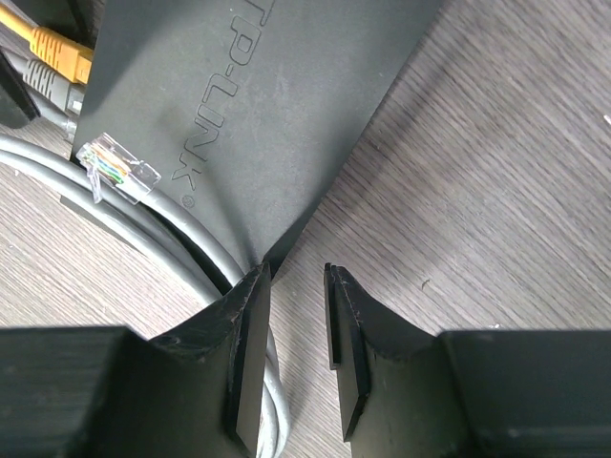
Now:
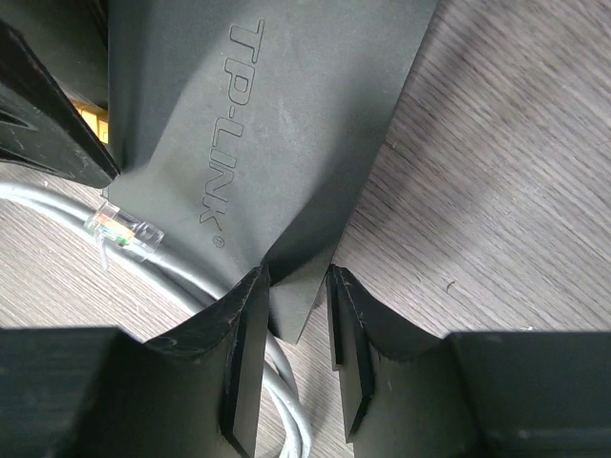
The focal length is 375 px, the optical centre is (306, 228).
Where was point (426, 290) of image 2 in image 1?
[402, 289]
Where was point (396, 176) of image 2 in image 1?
[379, 176]
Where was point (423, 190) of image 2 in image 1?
[403, 190]
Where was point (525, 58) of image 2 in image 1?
[497, 73]
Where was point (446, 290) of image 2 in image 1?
[421, 288]
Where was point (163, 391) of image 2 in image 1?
on the gripper
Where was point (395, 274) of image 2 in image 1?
[374, 272]
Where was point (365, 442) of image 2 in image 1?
on the gripper
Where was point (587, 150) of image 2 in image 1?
[548, 157]
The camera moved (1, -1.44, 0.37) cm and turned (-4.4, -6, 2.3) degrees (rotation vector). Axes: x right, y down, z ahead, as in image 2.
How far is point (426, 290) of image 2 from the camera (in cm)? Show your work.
In image 1: (402, 289)
Lens distortion: small
With the camera's turn undone = (402, 289) rotated by (4.4, 6, -2.3) degrees = (446, 256)
Disparity in y = 256 - 290 = -34 px
Pixels from centre = 256 - 228 = 28 px
Depth = (focal length * move down - pixels from centre * move ahead) / disparity = (375 * (-1.44) - 28 * 0.37) / (-34) = (-540 - 10.36) / (-34) = -550.36 / (-34) = 16.2 cm
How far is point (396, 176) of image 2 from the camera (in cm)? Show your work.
In image 1: (379, 176)
Lens distortion: small
With the camera's turn undone = (379, 176) rotated by (4.4, 6, -2.3) degrees = (419, 141)
Disparity in y = 141 - 176 = -35 px
Pixels from centre = 141 - 228 = -87 px
Depth = (focal length * move down - pixels from centre * move ahead) / disparity = (375 * (-1.44) - (-87) * 0.37) / (-35) = (-540 - (-32.19)) / (-35) = -507.81 / (-35) = 14.5 cm
